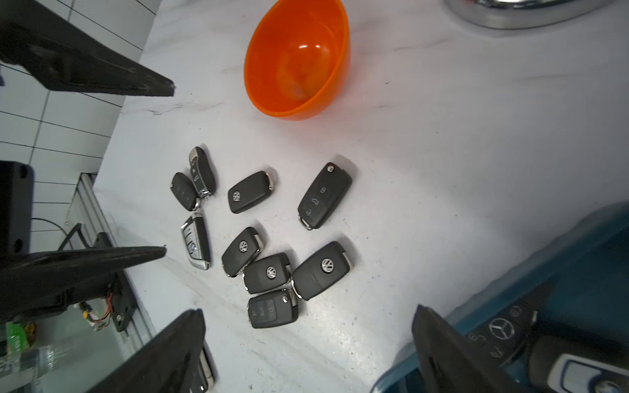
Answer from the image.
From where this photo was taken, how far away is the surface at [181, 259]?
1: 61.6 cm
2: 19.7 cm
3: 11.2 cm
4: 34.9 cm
4: 34.9 cm
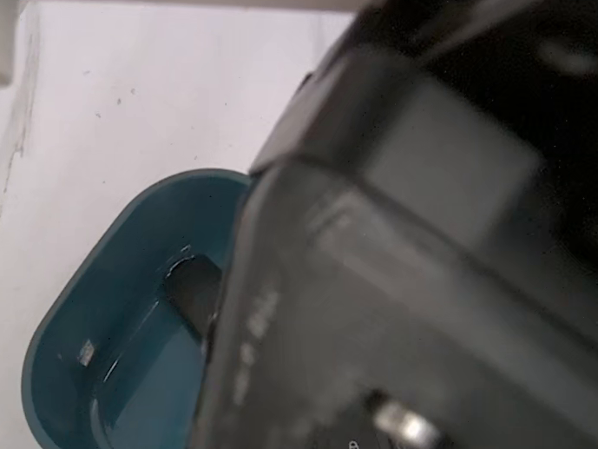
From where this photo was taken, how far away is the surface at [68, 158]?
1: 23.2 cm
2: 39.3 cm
2: 39.3 cm
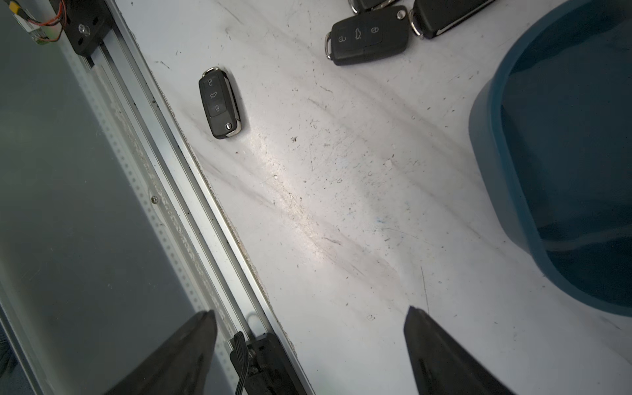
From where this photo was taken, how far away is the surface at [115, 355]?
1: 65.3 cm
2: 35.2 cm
2: 35.2 cm
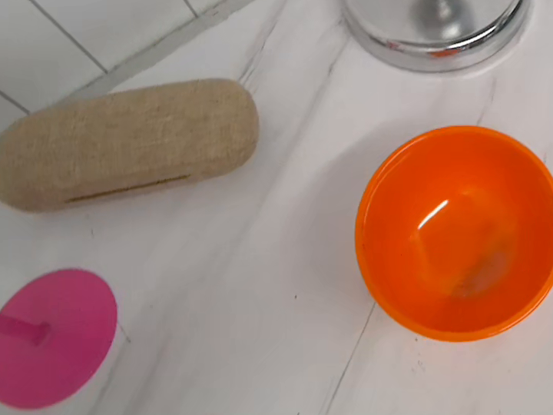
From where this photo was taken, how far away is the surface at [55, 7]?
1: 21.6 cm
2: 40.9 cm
2: 40.9 cm
